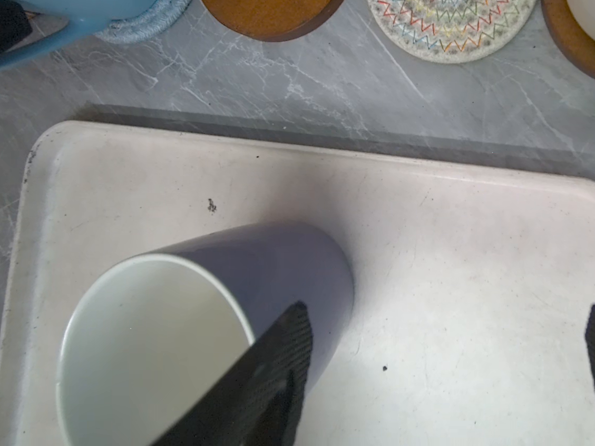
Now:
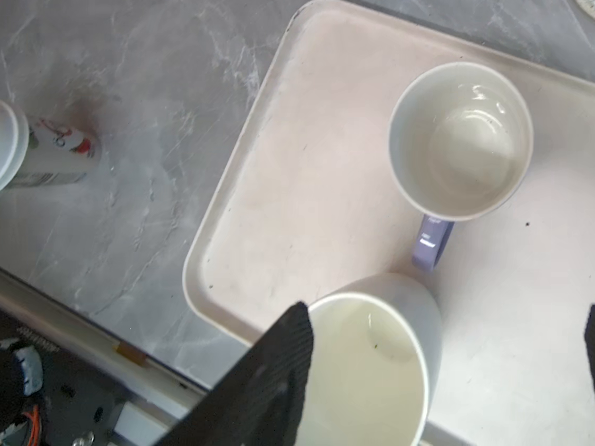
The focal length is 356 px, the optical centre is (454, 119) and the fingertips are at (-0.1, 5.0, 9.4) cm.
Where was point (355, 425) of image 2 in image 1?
out of view
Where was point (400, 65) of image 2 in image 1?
[185, 187]
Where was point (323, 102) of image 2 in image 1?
[102, 260]
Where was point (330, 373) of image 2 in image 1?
out of view
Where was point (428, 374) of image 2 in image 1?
out of view
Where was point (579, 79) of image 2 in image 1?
[413, 158]
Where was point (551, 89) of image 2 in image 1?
[380, 174]
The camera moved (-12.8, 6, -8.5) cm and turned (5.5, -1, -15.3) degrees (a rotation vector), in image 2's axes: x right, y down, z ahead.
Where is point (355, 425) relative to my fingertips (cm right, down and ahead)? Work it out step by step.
Match in image 1: out of view, so can't triangulate
Depth ≈ 19.7 cm
Right of the camera ≈ -5.5 cm
Down from the camera ≈ 15.9 cm
From the fingertips = (right, down, depth) − fingertips = (-5.5, 15.9, 19.7) − (-0.1, 5.0, 9.4) = (-5.4, 10.9, 10.3) cm
Would the fingertips close on that exact spot? no
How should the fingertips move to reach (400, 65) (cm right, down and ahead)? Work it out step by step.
Match in image 1: (185, 187)
Lens distortion: small
Without the rotation = (185, 187) rotated by (-5.5, 1, 15.3) degrees = (178, 148)
Shift in x = 178 − 400 = -222 px
Pixels from centre = 178 − 454 = -276 px
Depth = (focal length × move right − pixels from centre × move ahead) / shift = (356 × (-12.8) − (-276) × (-8.5)) / (-222) = (-4556.8 − 2346) / (-222) = -6902.8 / (-222) = 31.1 cm
Right of the camera ≈ -4.7 cm
Down from the camera ≈ -4.4 cm
From the fingertips = (right, down, depth) − fingertips = (-4.7, -4.4, 31.1) − (-0.1, 5.0, 9.4) = (-4.6, -9.4, 21.7) cm
Would the fingertips close on that exact spot? no
